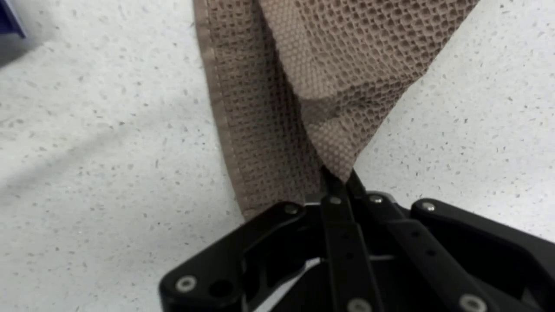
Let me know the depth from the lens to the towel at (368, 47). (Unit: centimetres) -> 15.8 centimetres.
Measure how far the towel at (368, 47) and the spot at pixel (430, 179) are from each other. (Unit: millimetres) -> 108 millimetres.
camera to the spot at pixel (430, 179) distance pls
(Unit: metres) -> 0.215 metres.
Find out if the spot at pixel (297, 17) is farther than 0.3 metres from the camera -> No.
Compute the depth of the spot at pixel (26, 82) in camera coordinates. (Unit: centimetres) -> 15.8 centimetres.
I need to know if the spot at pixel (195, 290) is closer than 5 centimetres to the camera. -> No.
